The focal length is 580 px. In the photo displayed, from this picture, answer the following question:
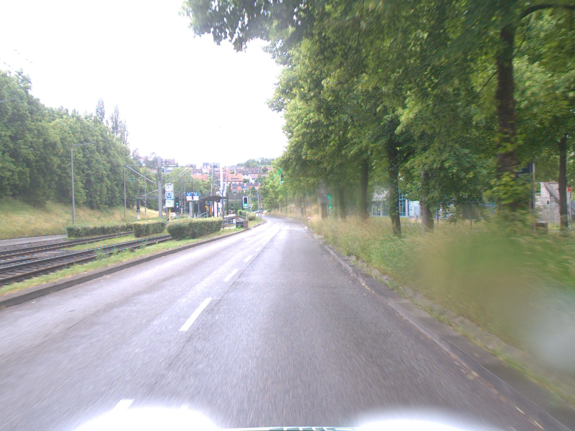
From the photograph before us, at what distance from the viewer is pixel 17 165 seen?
6606cm

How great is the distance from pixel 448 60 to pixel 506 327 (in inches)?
149

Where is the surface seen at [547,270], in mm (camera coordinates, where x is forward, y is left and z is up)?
(5700, -2552, -519)

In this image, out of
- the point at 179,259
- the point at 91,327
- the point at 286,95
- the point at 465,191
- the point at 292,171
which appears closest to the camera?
the point at 91,327

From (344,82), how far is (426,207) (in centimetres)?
1019

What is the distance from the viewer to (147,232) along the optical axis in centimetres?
4567

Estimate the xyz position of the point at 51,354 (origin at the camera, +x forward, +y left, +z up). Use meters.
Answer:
(6.61, 2.69, -1.51)

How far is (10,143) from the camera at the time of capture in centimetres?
6363

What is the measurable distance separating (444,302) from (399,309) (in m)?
1.23

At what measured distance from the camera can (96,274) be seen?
14580 millimetres

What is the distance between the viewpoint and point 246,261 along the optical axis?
20382 millimetres

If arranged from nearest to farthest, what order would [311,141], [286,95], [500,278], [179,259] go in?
[500,278] → [286,95] → [179,259] → [311,141]

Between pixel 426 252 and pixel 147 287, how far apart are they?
642 cm

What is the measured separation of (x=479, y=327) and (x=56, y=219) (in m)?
73.0

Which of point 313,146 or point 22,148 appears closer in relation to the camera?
point 313,146

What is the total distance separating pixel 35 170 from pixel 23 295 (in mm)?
65958

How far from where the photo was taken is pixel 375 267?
15.5 metres

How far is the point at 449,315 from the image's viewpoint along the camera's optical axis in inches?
314

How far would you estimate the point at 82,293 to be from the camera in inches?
467

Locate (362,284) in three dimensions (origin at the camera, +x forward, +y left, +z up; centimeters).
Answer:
(1355, -174, -154)

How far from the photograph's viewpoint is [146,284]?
535 inches

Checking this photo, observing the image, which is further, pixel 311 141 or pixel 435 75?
pixel 311 141

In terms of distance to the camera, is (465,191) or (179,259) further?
(179,259)
